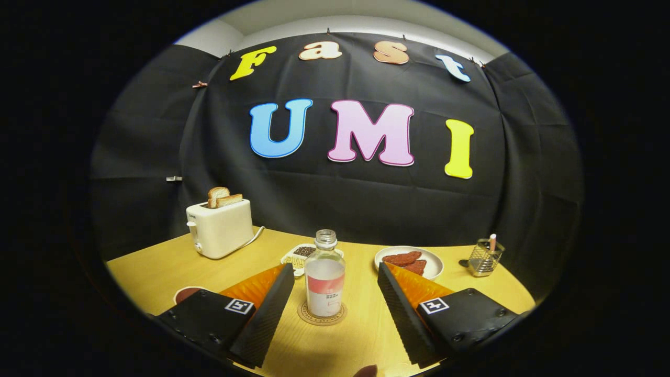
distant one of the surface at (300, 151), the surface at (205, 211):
surface at (300, 151)
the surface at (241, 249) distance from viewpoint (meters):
0.470
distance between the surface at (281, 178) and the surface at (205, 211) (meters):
0.400
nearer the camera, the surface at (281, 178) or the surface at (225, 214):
surface at (225, 214)
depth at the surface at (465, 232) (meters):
0.634
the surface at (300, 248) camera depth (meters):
0.462
